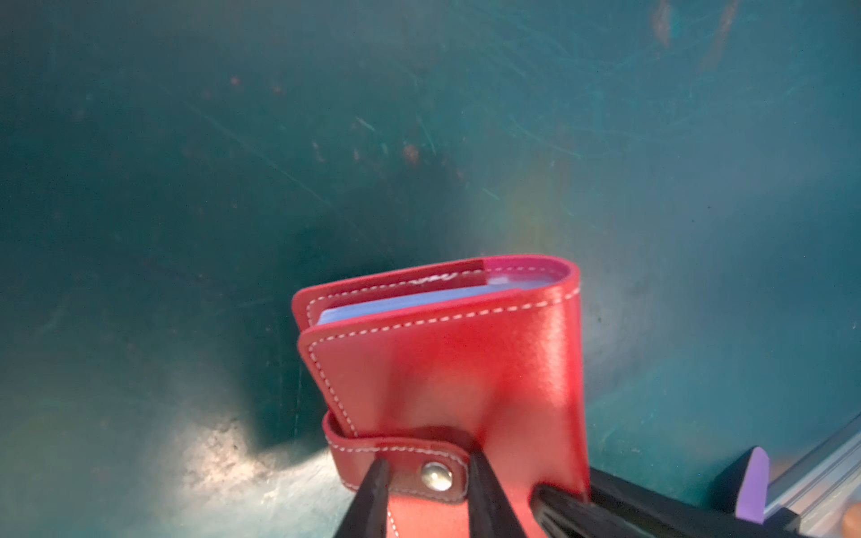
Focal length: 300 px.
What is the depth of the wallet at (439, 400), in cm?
7.9
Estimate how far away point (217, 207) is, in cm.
8.6
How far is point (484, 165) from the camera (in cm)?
11.4
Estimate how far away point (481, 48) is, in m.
0.106
